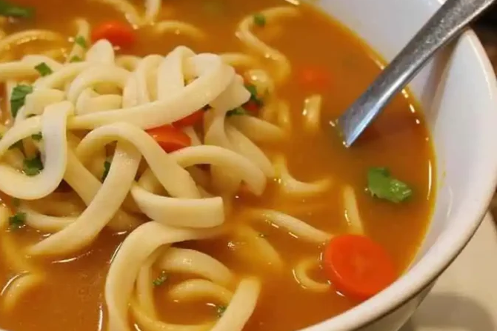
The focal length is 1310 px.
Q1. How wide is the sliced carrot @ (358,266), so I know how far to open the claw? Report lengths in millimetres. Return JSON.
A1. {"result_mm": 18}

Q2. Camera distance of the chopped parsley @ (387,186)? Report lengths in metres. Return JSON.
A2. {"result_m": 0.331}

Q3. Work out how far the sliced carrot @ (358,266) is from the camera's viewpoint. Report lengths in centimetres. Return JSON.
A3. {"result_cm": 31.2}

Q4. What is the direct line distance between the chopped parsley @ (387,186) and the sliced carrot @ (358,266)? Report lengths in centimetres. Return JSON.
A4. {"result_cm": 2.9}

